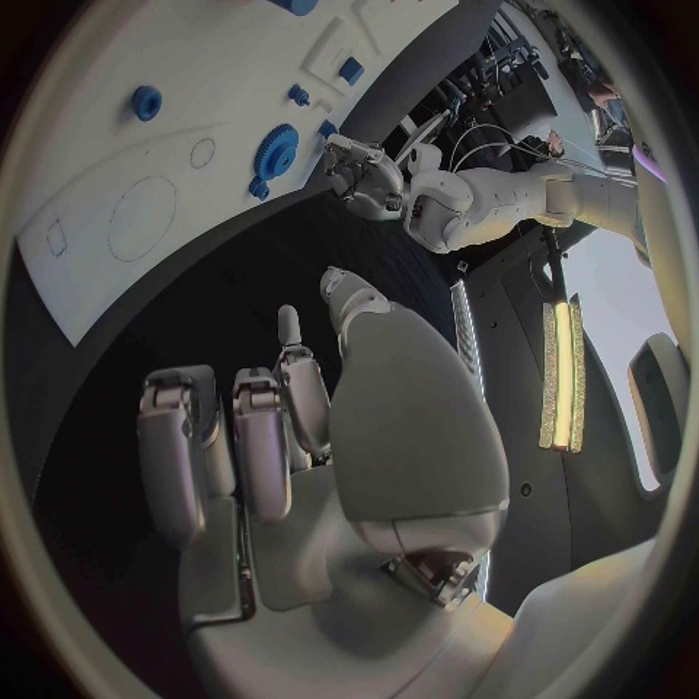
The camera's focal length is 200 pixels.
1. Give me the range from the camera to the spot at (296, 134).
Estimated at 7 inches.
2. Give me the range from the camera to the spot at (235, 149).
Estimated at 5 inches.
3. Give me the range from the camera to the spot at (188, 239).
Estimated at 7 inches.
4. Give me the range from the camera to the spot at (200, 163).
Estimated at 4 inches.
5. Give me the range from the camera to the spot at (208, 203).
Estimated at 6 inches.
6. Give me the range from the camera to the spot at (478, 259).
Estimated at 84 inches.
